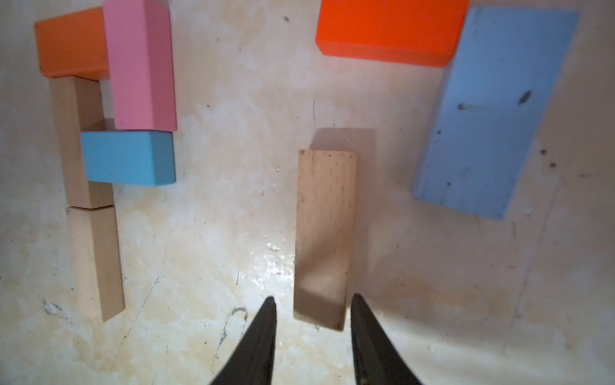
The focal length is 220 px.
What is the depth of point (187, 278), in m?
0.140
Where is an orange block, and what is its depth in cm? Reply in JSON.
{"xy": [398, 31], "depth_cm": 7.6}
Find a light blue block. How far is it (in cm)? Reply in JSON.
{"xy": [503, 71], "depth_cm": 6.7}
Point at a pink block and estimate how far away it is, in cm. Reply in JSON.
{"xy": [137, 20], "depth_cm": 10.5}
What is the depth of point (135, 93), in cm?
11.2
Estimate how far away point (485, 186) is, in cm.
7.3
